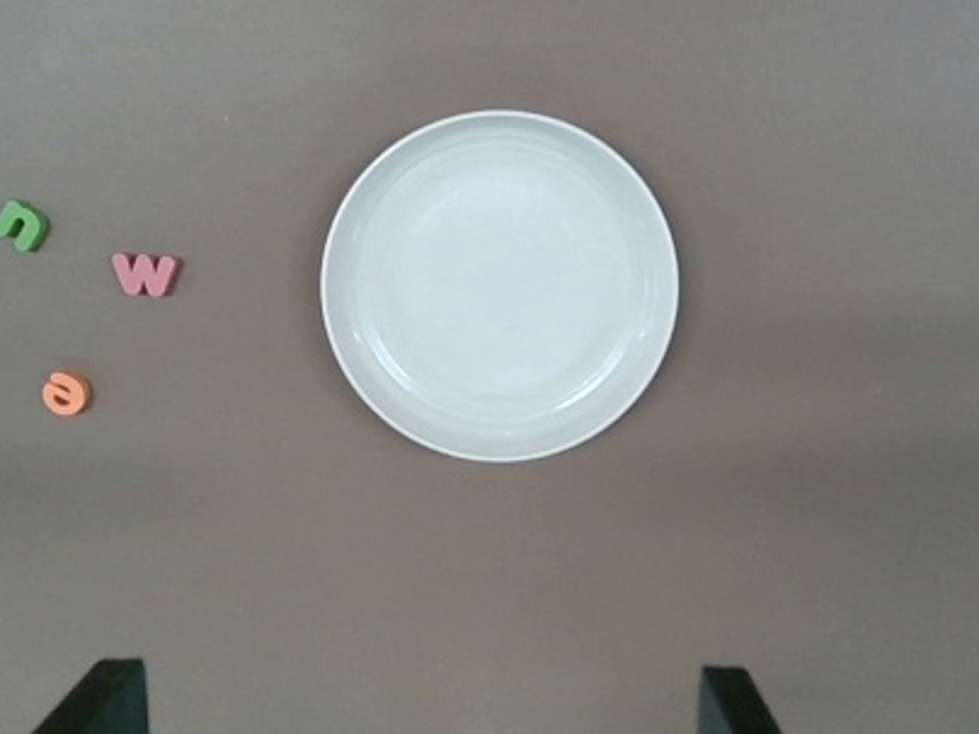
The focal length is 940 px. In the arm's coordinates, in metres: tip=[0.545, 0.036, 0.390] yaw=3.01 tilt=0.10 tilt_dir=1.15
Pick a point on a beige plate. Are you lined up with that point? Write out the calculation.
Beige plate: pixel (500, 287)
Spot straight below the gripper: (485, 308)
Offset right in the picture ≈ 0.008 m
Offset up in the picture ≈ 0.013 m
Picture right, in the arm's axes = (cos(yaw), sin(yaw)) = (cos(3.01), sin(3.01)) = (-0.991, 0.131)
Picture up, in the arm's axes = (-sin(yaw), cos(yaw)) = (-0.131, -0.991)
Move = offset right × picture right + offset up × picture up = 0.008 × (-0.991, 0.131) + 0.013 × (-0.131, -0.991) = (-0.010, -0.012) m
Target = tip + move = (0.545, 0.036) + (-0.010, -0.012) = (0.535, 0.024) m
Distance to move = √((-0.010)² + (-0.012)²) = 0.016 m
Lined up (within 0.02 m)? 0.016 < 0.02, so yes
